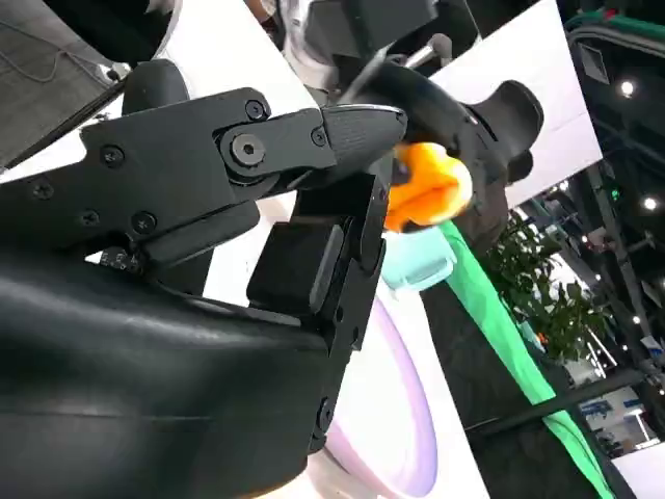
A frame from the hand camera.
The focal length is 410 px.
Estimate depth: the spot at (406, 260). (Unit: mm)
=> 527
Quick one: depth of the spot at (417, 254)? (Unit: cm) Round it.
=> 53
